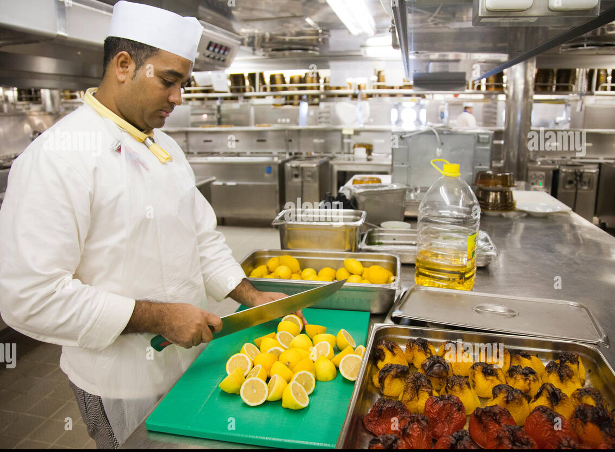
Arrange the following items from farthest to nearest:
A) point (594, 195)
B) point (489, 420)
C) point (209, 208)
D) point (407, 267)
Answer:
point (594, 195)
point (407, 267)
point (209, 208)
point (489, 420)

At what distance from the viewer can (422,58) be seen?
319cm

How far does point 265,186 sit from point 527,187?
12.7ft

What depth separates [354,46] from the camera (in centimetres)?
794

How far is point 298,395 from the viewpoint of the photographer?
44.8 inches

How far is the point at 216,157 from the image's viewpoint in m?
7.59

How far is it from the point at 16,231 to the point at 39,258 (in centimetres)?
9

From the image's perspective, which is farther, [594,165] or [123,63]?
[594,165]

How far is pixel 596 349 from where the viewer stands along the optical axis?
3.84ft

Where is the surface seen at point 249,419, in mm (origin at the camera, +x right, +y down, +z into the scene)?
(-139, 466, 1098)

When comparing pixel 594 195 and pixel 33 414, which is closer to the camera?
pixel 33 414

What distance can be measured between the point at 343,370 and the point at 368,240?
3.87ft

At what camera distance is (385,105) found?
315 inches

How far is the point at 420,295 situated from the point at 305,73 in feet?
23.9

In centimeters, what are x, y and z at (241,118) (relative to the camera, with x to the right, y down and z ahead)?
(-121, -198, 856)

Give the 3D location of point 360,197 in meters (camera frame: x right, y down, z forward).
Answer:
(0.33, -0.17, 2.82)

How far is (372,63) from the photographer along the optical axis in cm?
809

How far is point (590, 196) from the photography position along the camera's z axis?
6653 millimetres

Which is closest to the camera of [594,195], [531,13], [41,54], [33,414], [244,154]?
[531,13]

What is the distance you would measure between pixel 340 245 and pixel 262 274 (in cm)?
46

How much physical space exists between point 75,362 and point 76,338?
245mm

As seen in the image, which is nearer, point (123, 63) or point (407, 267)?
point (123, 63)

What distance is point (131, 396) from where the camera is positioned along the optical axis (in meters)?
1.45
